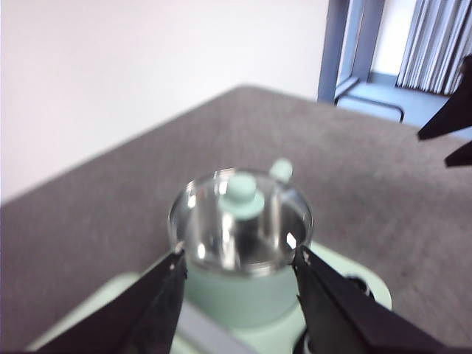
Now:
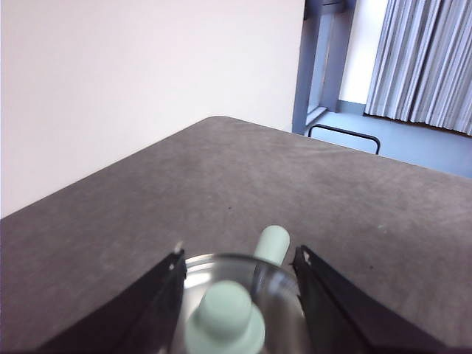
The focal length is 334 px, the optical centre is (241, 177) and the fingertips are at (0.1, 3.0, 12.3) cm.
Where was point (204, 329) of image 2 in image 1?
[228, 198]
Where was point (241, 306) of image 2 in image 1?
[249, 186]
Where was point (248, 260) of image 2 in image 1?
[261, 174]
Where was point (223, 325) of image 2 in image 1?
[239, 194]
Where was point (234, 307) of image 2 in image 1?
[245, 186]
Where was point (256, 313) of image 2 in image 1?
[259, 194]
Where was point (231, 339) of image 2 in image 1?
[243, 202]
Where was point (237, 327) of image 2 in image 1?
[247, 196]
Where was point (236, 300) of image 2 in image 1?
[246, 182]
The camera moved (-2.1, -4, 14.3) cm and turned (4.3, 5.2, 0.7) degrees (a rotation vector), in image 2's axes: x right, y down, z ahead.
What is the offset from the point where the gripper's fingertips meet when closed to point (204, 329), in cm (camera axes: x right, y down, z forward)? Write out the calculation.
In image 1: (228, 198)
Lens distortion: small
Corrected for the turn = (228, 198) rotated by (-4.3, -5.2, -0.7) degrees = (198, 224)
Shift in y = 224 - 329 = -105 px
Pixels from centre = 224 - 177 = 47 px
Depth = (focal length * move down - pixels from centre * move ahead) / shift = (334 * (-4) - 47 * 14.3) / (-105) = (-1336 - 672.1) / (-105) = -2008.1 / (-105) = 19.1 cm
Right of the camera = (x - centre x) * depth / focal length = (204 - 241) * 19.1 / 334 = -2.1 cm
Down from the camera = (y - centre y) * depth / focal length = (329 - 177) * 19.1 / 334 = 8.7 cm
Offset = (right, down, depth) - fingertips = (-2.1, 8.7, 19.1) - (0.1, 3.0, 12.3) = (-2.2, 5.7, 6.8) cm
Would the fingertips close on that exact spot? no
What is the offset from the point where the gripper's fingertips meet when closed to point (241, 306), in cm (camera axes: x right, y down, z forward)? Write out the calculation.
In image 1: (249, 186)
Lens distortion: small
Corrected for the turn = (249, 186) rotated by (-4.3, -5.2, -0.7) degrees = (219, 211)
Shift in y = 211 - 306 = -95 px
Pixels from centre = 211 - 177 = 34 px
Depth = (focal length * move down - pixels from centre * move ahead) / shift = (334 * (-4) - 34 * 14.3) / (-95) = (-1336 - 486.2) / (-95) = -1822.2 / (-95) = 19.2 cm
Right of the camera = (x - centre x) * depth / focal length = (241 - 241) * 19.2 / 334 = 0.0 cm
Down from the camera = (y - centre y) * depth / focal length = (306 - 177) * 19.2 / 334 = 7.4 cm
Offset = (right, down, depth) - fingertips = (0.0, 7.4, 19.2) - (0.1, 3.0, 12.3) = (-0.1, 4.4, 6.9) cm
Would the fingertips close on that exact spot? no
